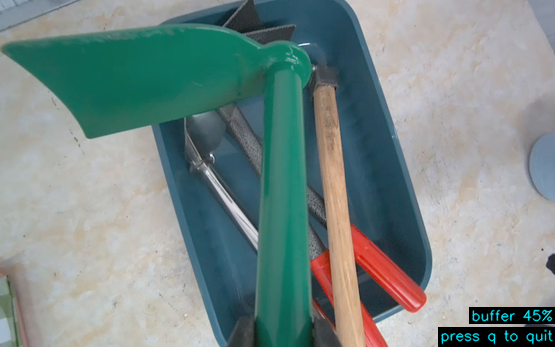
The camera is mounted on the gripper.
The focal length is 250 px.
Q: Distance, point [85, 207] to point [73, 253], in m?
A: Approx. 0.052 m.
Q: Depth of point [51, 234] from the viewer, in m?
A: Approx. 0.289 m.
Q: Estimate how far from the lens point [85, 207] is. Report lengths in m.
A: Approx. 0.297 m.
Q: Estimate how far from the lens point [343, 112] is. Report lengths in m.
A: Approx. 0.348 m.
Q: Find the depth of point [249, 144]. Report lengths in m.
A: Approx. 0.262 m.
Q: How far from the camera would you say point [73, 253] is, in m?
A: Approx. 0.289 m.
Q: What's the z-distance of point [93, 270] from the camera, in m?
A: Approx. 0.290 m.
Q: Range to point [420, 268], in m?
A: Approx. 0.269 m.
